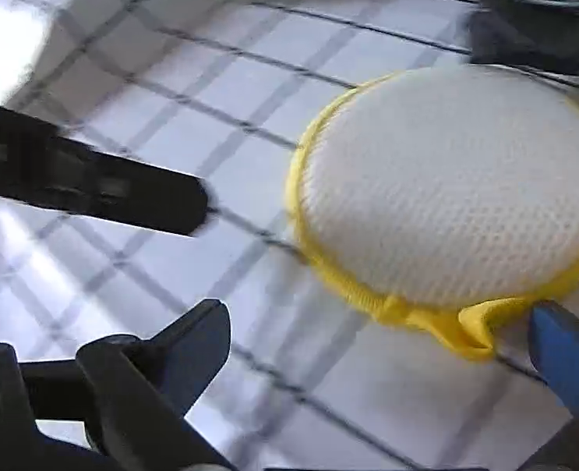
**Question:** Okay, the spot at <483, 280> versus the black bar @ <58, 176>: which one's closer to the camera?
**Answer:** The black bar @ <58, 176> is in front.

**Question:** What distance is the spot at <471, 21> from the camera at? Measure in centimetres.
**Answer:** Close to 19.5 cm.

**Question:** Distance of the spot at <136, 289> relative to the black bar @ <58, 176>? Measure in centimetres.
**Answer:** Roughly 8.4 cm in a straight line.

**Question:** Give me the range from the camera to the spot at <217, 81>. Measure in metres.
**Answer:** It's about 0.268 m away.

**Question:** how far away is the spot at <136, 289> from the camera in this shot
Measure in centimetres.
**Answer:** The camera is 20.5 cm from the spot at <136, 289>.

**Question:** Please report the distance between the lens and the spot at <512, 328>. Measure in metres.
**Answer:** The depth is 0.155 m.

